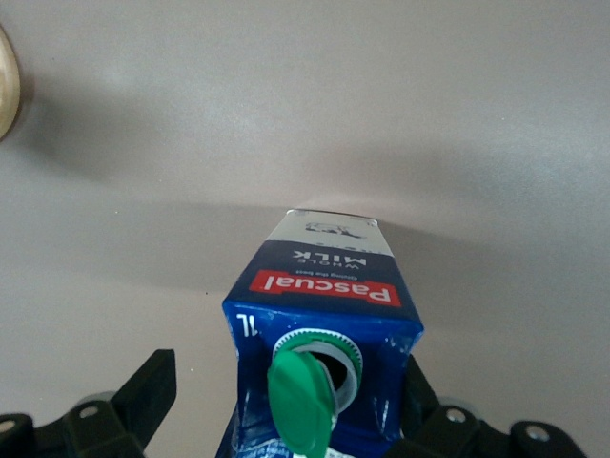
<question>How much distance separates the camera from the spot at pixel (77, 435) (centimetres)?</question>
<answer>9.3 centimetres.</answer>
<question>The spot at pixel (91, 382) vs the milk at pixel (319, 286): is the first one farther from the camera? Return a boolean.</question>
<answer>True</answer>
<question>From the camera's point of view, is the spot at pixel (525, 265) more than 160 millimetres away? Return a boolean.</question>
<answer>True</answer>
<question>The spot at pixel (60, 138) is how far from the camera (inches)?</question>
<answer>12.2 inches.</answer>
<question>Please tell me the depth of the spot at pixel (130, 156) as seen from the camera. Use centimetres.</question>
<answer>30.9 centimetres.</answer>
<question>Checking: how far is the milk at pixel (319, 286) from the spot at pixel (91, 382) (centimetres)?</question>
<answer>33.5 centimetres.</answer>
